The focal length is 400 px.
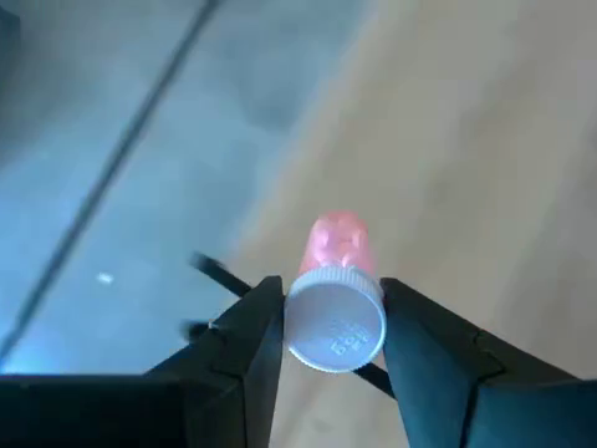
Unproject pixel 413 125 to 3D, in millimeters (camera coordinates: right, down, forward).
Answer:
(87, -75, 305)

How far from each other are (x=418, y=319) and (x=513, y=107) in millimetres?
261

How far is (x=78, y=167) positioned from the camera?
5.779 ft

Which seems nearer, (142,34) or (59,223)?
(59,223)

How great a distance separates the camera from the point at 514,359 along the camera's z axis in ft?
0.209

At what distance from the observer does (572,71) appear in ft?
0.903

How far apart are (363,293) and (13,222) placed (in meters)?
2.153

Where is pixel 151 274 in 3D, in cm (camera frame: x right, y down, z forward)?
(-55.6, 19.1, 151.9)

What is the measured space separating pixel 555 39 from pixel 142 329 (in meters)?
1.495

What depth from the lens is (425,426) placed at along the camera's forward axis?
76 millimetres

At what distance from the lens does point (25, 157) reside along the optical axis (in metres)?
1.885

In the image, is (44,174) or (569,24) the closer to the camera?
(569,24)

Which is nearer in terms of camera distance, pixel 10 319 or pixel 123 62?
pixel 10 319

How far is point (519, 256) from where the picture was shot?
0.257 meters

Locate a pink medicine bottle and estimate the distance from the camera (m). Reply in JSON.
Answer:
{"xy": [336, 249], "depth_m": 0.118}

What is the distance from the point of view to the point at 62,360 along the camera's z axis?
5.104 feet

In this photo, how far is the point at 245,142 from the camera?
153.1 centimetres

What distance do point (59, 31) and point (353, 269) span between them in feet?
8.355
